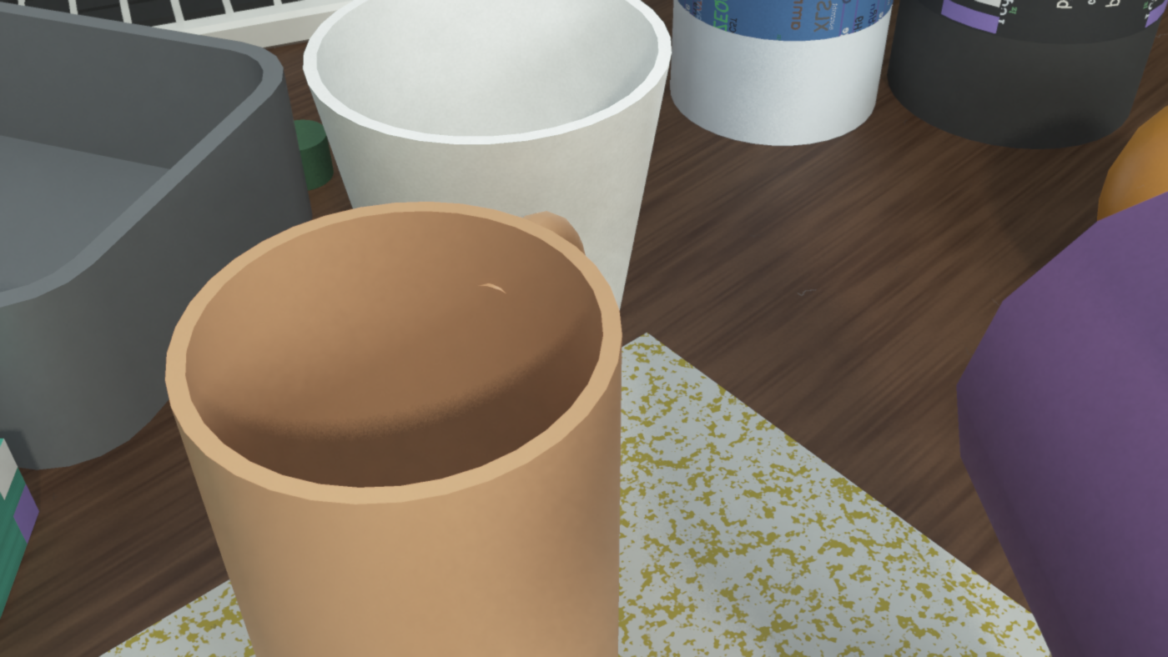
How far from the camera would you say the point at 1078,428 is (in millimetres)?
123

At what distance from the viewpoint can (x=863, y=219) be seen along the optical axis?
1.251 ft

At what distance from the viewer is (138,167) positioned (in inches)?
15.90

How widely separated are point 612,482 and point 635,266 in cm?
17.2

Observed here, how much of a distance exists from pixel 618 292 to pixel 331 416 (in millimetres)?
101

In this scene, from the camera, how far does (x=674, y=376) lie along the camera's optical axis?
12.87 inches

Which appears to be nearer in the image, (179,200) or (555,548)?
(555,548)

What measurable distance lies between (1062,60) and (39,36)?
1.091 ft

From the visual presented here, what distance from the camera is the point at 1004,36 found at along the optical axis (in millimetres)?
388

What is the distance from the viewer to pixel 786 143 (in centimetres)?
41.4

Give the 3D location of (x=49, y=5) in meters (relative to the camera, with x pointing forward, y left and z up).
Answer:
(0.466, 0.210, 0.127)

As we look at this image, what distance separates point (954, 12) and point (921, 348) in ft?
0.425

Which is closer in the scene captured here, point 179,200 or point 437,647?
point 437,647

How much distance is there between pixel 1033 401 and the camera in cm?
13.1

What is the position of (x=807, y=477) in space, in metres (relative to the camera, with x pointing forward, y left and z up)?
(0.299, -0.056, -0.037)

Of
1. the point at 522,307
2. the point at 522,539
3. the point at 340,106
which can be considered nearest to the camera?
the point at 522,539

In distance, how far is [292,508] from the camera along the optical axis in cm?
16.7

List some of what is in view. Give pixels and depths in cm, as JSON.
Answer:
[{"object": "mug", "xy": [405, 399], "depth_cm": 24.6}]
